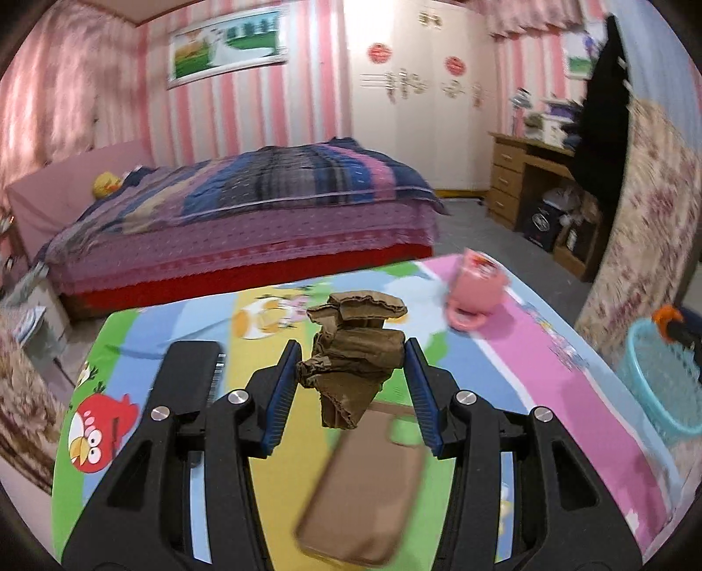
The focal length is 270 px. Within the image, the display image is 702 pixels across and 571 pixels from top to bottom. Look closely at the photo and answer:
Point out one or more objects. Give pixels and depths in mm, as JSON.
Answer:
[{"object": "brown case", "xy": [364, 488], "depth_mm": 165}, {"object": "bright cartoon-print cloth", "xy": [549, 352], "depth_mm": 259}, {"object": "mug", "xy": [476, 286], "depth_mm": 298}]

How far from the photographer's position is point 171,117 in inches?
81.00

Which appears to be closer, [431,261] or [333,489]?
[333,489]

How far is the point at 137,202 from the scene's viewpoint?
1.039 metres

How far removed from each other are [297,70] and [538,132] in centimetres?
236.2

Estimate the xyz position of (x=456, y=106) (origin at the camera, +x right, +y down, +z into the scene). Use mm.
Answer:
(1008, -1654, 2063)

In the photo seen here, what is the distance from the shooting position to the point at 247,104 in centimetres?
223.3

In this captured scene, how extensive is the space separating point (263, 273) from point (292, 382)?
3.339 feet

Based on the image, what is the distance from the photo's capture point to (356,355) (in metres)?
0.107

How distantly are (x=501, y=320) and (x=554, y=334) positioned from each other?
83 millimetres

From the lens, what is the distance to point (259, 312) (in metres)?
0.342

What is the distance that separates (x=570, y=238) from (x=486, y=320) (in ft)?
5.435

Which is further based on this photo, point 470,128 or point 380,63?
point 470,128

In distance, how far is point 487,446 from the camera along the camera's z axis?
51 millimetres

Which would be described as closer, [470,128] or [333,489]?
[333,489]

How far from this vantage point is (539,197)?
65.27 inches

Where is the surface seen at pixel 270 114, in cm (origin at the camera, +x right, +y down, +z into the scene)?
(-83.9, -170.4, 235.2)

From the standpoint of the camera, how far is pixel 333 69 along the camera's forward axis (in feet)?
7.245
